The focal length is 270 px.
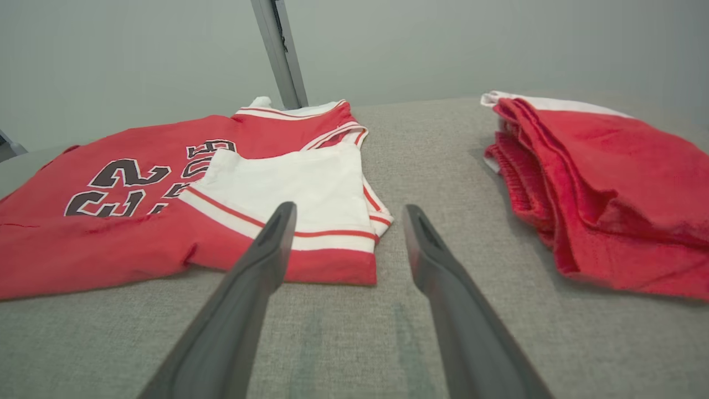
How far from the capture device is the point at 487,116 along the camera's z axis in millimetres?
302

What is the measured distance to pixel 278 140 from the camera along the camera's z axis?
29.9cm

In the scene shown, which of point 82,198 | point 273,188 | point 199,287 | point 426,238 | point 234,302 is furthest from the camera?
point 82,198

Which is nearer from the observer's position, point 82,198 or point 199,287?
point 199,287

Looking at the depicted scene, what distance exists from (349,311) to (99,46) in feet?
2.854

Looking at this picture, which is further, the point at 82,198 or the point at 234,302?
the point at 82,198

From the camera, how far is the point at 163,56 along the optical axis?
2.036 ft

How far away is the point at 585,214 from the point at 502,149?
0.261 ft

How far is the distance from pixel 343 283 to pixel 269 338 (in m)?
0.050

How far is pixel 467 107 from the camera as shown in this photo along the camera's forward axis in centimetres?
33.1

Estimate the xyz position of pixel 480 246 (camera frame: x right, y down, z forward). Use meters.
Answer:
(0.080, 0.032, 0.171)

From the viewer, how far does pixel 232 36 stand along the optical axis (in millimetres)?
582

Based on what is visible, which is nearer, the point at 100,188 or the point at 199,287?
the point at 199,287

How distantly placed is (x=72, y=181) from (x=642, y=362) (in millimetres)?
464

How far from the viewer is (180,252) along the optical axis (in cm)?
17.1

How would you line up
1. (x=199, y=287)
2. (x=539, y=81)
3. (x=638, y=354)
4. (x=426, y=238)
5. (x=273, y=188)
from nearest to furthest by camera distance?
(x=426, y=238) < (x=638, y=354) < (x=199, y=287) < (x=273, y=188) < (x=539, y=81)

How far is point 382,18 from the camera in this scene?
0.533 meters

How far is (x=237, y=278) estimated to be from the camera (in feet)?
0.235

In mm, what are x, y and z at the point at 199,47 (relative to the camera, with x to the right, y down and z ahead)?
(-347, -333, 601)

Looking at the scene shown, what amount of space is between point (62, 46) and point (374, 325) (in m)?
0.970

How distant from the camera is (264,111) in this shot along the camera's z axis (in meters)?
0.349

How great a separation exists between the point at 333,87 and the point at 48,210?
0.538 m

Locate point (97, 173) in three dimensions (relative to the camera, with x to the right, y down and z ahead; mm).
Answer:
(-272, -24, 280)
